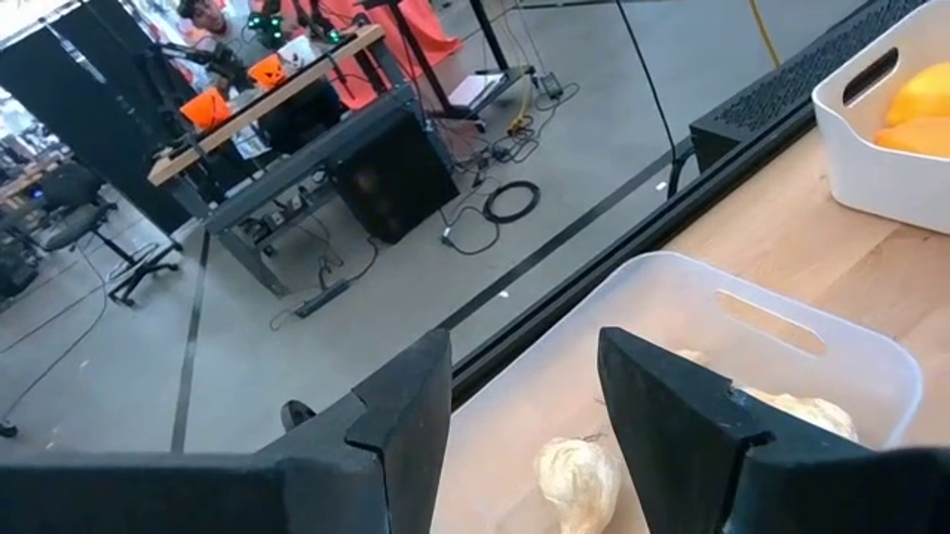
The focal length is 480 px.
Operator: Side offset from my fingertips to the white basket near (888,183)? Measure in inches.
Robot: 9.4 inches right
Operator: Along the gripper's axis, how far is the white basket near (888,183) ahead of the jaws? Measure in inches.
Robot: 7.7 inches
